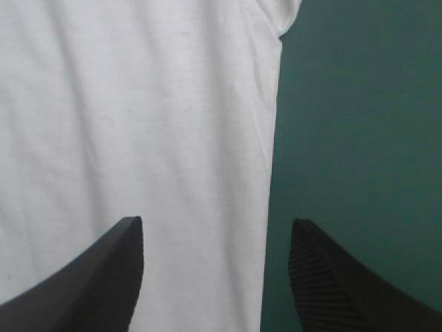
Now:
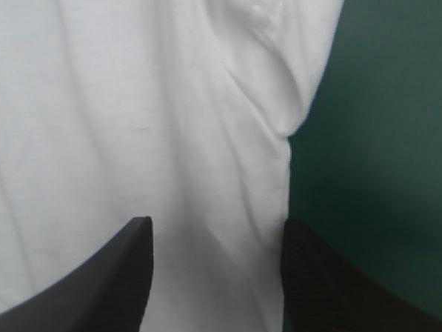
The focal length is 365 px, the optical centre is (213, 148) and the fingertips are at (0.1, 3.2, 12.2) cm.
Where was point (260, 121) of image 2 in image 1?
[270, 27]
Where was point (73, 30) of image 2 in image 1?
out of view
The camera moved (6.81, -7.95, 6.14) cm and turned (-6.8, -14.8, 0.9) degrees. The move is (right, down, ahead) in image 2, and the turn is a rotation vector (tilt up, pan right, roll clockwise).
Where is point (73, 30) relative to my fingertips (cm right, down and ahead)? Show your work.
Match in image 1: out of view, so can't triangulate
Depth ≈ 13.8 cm
Right of the camera = (x − centre x) × depth / focal length = (73 − 213) × 13.8 / 365 = -5.3 cm
Down from the camera = (y − centre y) × depth / focal length = (30 − 148) × 13.8 / 365 = -4.5 cm
Offset = (right, down, depth) − fingertips = (-5.3, -4.5, 13.8) − (0.1, 3.2, 12.2) = (-5.4, -7.7, 1.6) cm
If I closed now, would that point be between the fingertips? no
